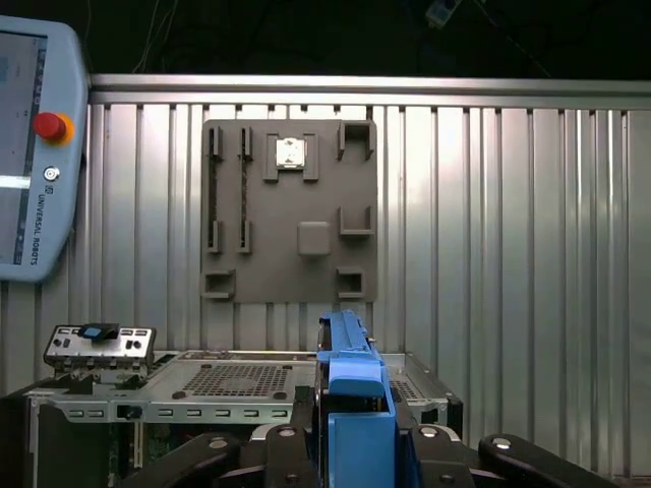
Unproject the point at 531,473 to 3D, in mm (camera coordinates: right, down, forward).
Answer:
(49, 53, 94)

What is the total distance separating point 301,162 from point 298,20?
1081 mm

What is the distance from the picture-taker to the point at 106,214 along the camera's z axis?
484 mm

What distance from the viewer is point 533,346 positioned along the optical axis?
492mm

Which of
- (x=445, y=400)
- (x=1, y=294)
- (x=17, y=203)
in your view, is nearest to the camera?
(x=445, y=400)

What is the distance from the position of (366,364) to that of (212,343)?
385 mm

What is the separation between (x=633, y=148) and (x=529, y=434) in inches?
14.98

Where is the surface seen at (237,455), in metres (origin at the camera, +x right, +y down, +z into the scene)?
(-0.022, 0.053, 0.102)

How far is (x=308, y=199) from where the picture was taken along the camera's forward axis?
47.8 cm

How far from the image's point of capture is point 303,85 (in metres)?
0.490

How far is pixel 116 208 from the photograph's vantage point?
0.484 metres

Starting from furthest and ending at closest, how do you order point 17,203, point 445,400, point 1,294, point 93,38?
point 93,38, point 1,294, point 17,203, point 445,400

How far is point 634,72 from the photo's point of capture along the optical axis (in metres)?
1.355

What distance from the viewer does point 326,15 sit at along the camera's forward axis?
1325 millimetres

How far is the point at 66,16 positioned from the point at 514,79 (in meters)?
1.483

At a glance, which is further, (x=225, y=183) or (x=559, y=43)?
(x=559, y=43)

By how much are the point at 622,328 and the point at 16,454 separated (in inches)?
25.11

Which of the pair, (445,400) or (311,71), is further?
(311,71)

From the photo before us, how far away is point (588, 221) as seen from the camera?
1.630 ft

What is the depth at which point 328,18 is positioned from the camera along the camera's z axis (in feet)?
4.348

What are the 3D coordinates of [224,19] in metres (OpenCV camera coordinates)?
(-0.336, -0.762, 1.322)

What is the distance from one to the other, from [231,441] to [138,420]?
251mm

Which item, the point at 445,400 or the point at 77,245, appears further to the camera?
the point at 77,245
